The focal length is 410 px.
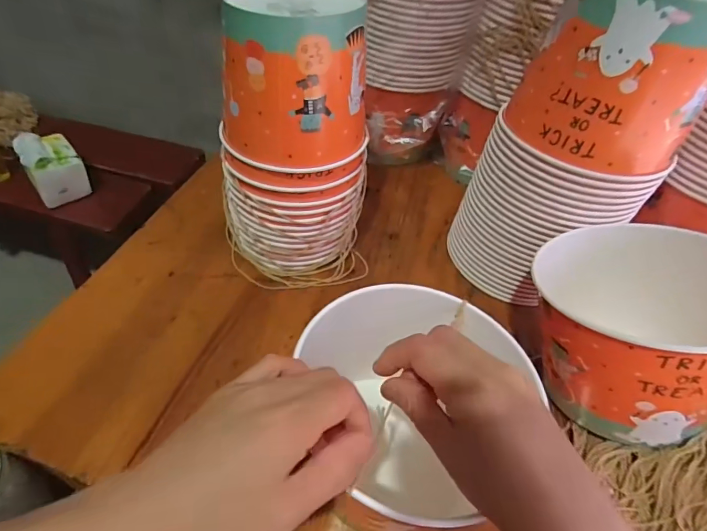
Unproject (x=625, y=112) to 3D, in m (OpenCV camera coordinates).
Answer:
(0.220, -0.126, 0.354)

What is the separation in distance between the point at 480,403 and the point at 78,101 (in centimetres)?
141.0

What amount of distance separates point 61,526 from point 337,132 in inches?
13.83

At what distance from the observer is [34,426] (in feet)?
1.14

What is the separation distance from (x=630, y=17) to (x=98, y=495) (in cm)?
46.2

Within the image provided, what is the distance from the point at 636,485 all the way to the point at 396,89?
20.07 inches

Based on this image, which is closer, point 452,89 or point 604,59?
point 604,59

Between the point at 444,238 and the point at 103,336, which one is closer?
the point at 103,336

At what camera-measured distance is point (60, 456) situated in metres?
0.34

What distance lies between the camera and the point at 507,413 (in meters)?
0.22

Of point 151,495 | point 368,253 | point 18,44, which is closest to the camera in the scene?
point 151,495

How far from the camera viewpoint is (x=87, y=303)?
423 millimetres

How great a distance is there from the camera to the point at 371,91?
0.59 m

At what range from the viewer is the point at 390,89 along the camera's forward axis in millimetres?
582

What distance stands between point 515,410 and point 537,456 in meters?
0.02

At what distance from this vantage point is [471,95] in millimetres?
591

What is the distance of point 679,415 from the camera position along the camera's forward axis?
1.147 feet

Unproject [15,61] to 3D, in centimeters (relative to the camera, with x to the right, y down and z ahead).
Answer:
(-97.9, -59.3, 109.4)

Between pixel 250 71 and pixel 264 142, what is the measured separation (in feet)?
0.21

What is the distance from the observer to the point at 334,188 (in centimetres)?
44.4

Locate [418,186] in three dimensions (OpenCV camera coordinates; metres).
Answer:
(0.098, -0.125, 0.658)

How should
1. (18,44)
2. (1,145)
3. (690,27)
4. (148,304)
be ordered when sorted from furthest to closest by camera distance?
(18,44), (1,145), (148,304), (690,27)
